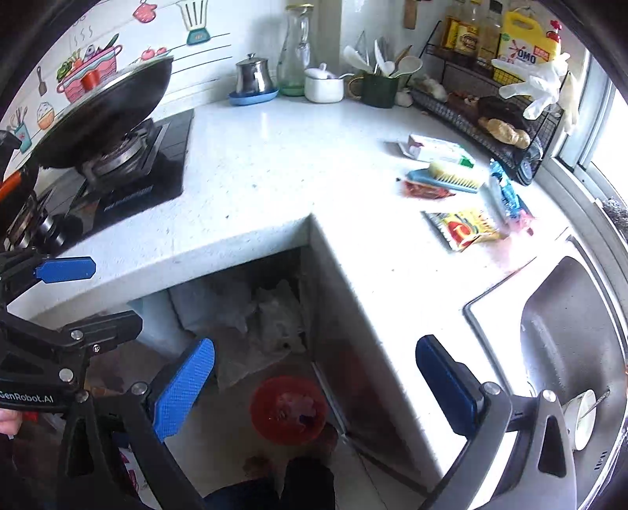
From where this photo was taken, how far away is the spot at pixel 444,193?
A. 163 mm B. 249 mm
B

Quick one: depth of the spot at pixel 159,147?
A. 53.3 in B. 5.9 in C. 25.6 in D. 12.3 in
D

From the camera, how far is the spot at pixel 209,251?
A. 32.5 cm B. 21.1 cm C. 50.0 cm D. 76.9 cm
B

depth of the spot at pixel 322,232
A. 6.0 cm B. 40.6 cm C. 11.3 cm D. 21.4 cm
D

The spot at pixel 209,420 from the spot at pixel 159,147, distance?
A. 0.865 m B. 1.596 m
A

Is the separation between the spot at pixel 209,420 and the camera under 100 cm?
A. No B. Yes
B

